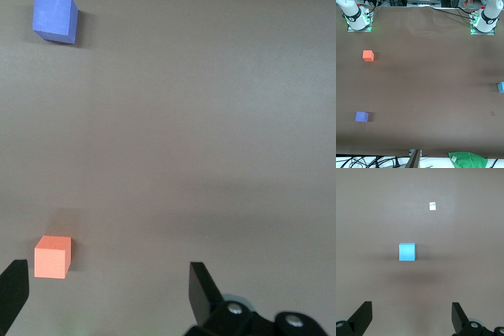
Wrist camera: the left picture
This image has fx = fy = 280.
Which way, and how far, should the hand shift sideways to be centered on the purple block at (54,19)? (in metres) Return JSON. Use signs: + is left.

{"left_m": 0.109}

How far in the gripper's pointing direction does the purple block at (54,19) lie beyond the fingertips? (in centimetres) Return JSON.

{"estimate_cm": 31.8}

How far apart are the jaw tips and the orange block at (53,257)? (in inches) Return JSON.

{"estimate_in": 16.4}

